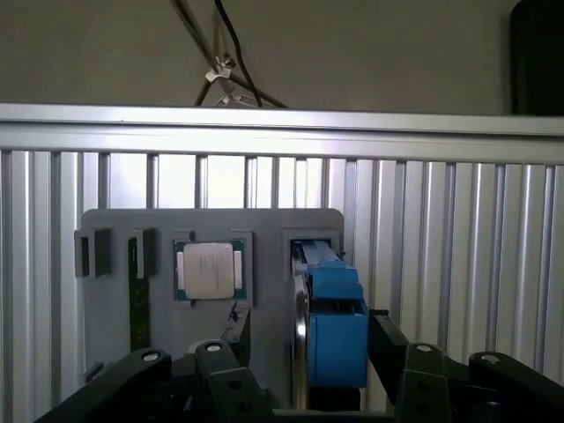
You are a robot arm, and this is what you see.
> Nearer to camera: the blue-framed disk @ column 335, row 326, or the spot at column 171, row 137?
the blue-framed disk @ column 335, row 326
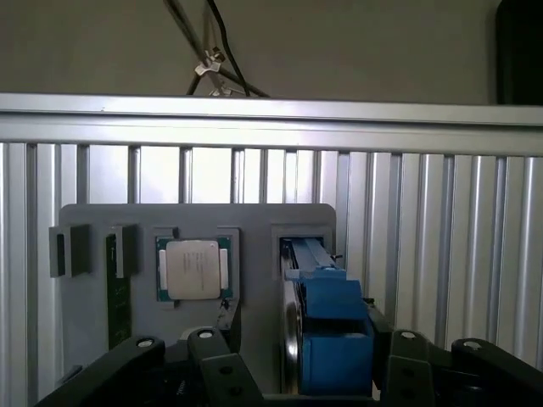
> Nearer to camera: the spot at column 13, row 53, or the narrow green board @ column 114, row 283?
the narrow green board @ column 114, row 283
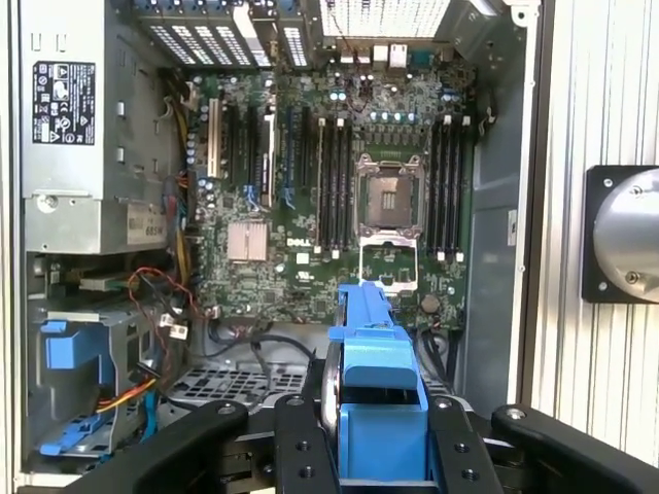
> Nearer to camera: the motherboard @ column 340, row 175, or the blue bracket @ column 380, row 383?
the blue bracket
